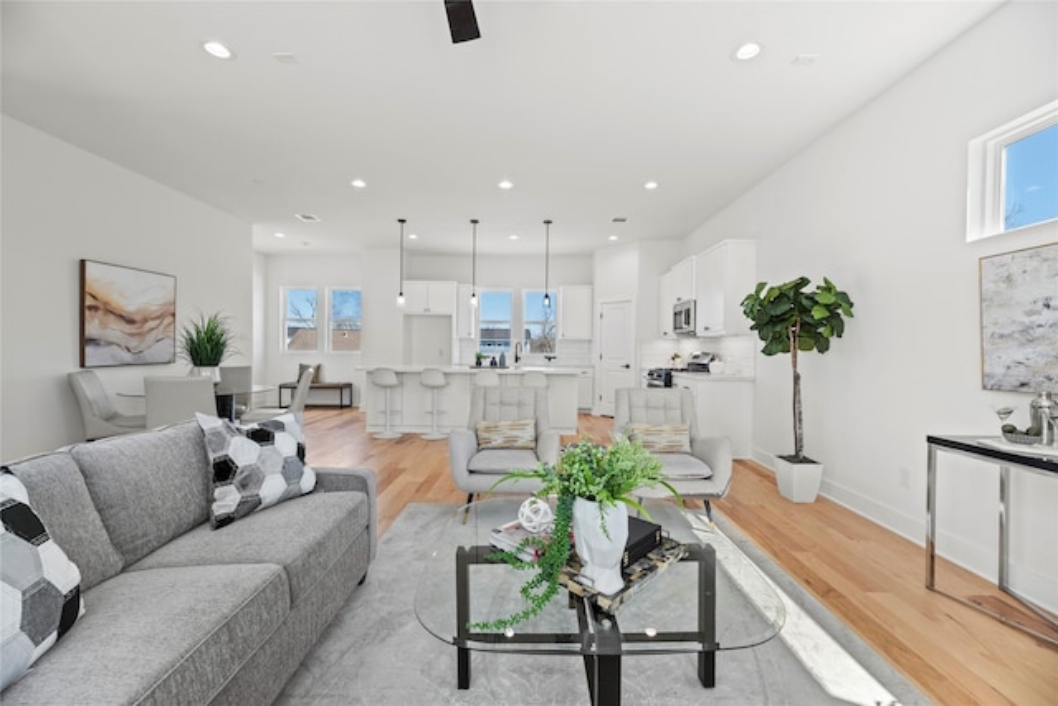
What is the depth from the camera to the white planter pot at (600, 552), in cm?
149.1
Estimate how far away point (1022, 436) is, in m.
2.162
